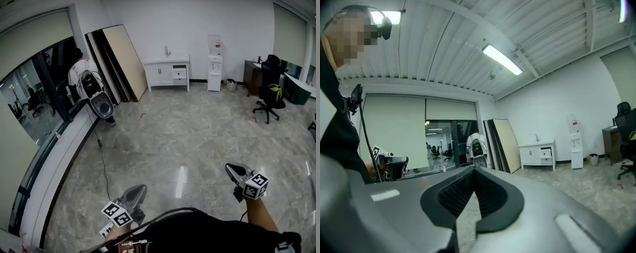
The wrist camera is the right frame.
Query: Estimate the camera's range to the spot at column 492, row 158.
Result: 2.8 m.
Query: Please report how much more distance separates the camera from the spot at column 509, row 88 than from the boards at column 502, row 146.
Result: 0.5 m.
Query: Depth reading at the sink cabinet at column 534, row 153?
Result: 2.2 m.
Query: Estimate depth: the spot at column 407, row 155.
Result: 1.7 m.
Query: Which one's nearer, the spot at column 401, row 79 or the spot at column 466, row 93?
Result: The spot at column 401, row 79.
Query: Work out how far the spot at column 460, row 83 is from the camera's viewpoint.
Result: 2.5 m.
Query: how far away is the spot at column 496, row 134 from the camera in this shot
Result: 2.8 m.
